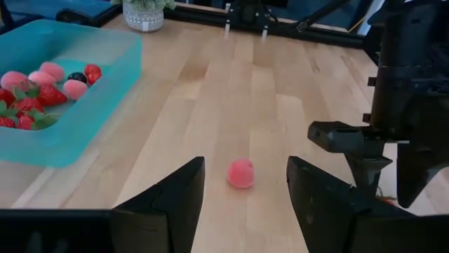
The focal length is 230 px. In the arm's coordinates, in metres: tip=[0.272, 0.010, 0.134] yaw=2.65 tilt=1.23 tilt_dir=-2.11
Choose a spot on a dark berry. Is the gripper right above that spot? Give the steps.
Dark berry: at (77, 76)
Going straight down, the gripper lands: below the image
Gap right in the image ≈ -0.238 m
Gap up in the image ≈ 0.258 m
Image right, in the arm's axes = (cos(yaw), sin(yaw)) = (cos(2.65), sin(2.65)) = (-0.882, 0.472)
Image up, in the arm's axes = (-sin(yaw), cos(yaw)) = (-0.472, -0.882)
Move = gap right * image right + gap up * image up = -0.238 * (-0.882, 0.472) + 0.258 * (-0.472, -0.882) = (0.088, -0.340) m
Goal = tip + move = (0.272, 0.010) + (0.088, -0.340) = (0.360, -0.330) m
Length of the move = sqrt(0.088^2 + (-0.340)^2) = 0.351 m
Lined up (within 0.02 m)? 0.351 >= 0.02, so no
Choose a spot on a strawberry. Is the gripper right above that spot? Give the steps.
Strawberry: at (52, 98)
Going straight down, the gripper lands: below the image
Gap right in the image ≈ -0.247 m
Gap up in the image ≈ 0.202 m
Image right, in the arm's axes = (cos(yaw), sin(yaw)) = (cos(2.65), sin(2.65)) = (-0.882, 0.472)
Image up, in the arm's axes = (-sin(yaw), cos(yaw)) = (-0.472, -0.882)
Move = gap right * image right + gap up * image up = -0.247 * (-0.882, 0.472) + 0.202 * (-0.472, -0.882) = (0.123, -0.295) m
Goal = tip + move = (0.272, 0.010) + (0.123, -0.295) = (0.395, -0.285) m
Length of the move = sqrt(0.123^2 + (-0.295)^2) = 0.320 m
Lined up (within 0.02 m)? 0.320 >= 0.02, so no
